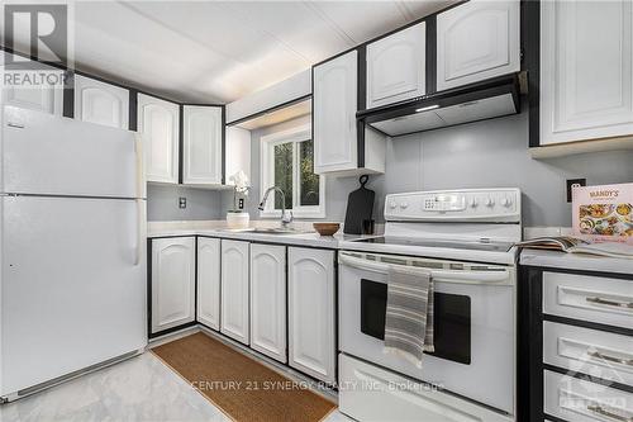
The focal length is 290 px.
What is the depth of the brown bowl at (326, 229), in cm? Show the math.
Endpoints: (313, 227), (340, 227)
Real span ≈ 18.2 cm
Span in the image = 340 − 313 = 27 px
Distance = focal length × real span ÷ span in the image = 290 × 18.2 ÷ 27 = 195.5 cm
